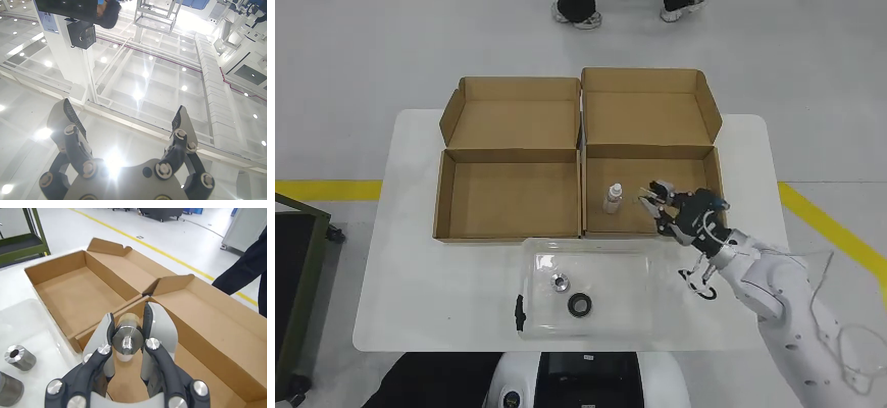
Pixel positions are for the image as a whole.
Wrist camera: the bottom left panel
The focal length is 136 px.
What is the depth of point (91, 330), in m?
0.28
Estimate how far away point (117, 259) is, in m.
0.56
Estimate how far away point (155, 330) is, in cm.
10.4
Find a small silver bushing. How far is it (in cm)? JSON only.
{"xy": [19, 357], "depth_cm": 25.3}
